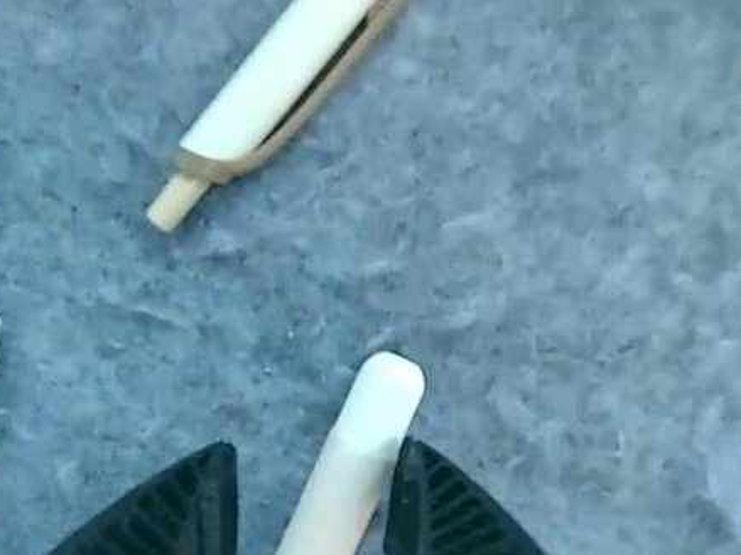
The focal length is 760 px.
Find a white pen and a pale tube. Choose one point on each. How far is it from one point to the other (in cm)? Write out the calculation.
White pen: pixel (275, 93), depth ≈ 12.7 cm
Pale tube: pixel (346, 486), depth ≈ 12.9 cm
Offset across the image ≈ 6.7 cm
Depth offset = 12.9 - 12.7 = 0.2 cm
Distance = √(offset across the image² + depth offset²) = √(6.7² + 0.2²) = 6.7 cm
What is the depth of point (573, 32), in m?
0.128
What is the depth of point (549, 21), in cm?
12.9
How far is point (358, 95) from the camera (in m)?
0.133
